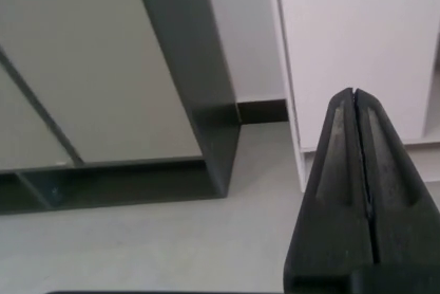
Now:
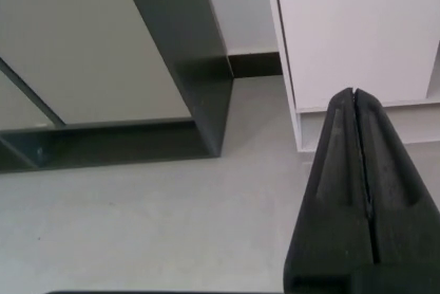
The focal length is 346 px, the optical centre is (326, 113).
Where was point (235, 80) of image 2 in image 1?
[243, 126]
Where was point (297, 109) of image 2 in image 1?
[301, 148]
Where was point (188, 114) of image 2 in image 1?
[199, 153]
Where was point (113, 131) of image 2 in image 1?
[125, 172]
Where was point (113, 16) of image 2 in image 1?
[141, 62]
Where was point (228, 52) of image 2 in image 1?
[237, 99]
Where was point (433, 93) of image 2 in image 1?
[429, 132]
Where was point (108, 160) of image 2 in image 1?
[118, 200]
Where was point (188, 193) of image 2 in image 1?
[194, 232]
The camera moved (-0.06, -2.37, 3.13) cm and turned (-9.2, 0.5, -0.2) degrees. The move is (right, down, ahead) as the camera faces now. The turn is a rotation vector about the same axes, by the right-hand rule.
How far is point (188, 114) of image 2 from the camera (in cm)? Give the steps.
Match in image 1: (199, 153)
Lens distortion: small
Corrected for the turn = (199, 153) rotated by (9.2, -0.5, 0.2) degrees = (196, 97)
Disparity in y = 97 - 114 = -17 px
Pixels from centre = 97 - 113 = -16 px
Depth = (focal length · move down - pixels from centre · move ahead) / disparity = (346 · (-2.37) - (-16) · 3.13) / (-17) = (-820.02 - (-50.08)) / (-17) = -769.94 / (-17) = 45.3 cm
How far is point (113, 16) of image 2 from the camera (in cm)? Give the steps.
Match in image 1: (141, 62)
Lens distortion: small
Corrected for the turn = (141, 62) rotated by (9.2, -0.5, 0.2) degrees = (130, 2)
Disparity in x = 130 - 113 = 17 px
Pixels from centre = 130 - 326 = -196 px
Depth = (focal length · move right - pixels from centre · move ahead) / disparity = (346 · (-0.06) - (-196) · 3.13) / 17 = (-20.76 - (-613.48)) / 17 = 592.72 / 17 = 34.9 cm
